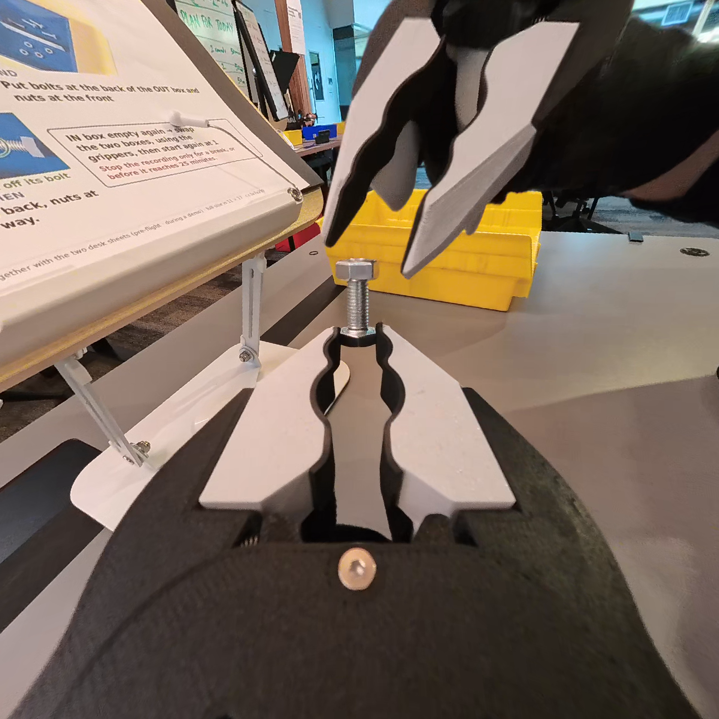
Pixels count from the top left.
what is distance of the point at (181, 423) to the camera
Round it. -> Measured from the camera, the point at (181, 423) is 29 cm away.
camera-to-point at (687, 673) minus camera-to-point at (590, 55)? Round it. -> The depth gap between the point at (590, 55) and the farther point at (687, 673) is 4 cm.
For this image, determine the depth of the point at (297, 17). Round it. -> The depth at the point at (297, 17) is 330 cm.
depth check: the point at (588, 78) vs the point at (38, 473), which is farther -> In this photo, of the point at (588, 78) and the point at (38, 473), the more distant one is the point at (38, 473).
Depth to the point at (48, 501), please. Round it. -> The z-distance from the camera to the point at (48, 501) is 24 cm.
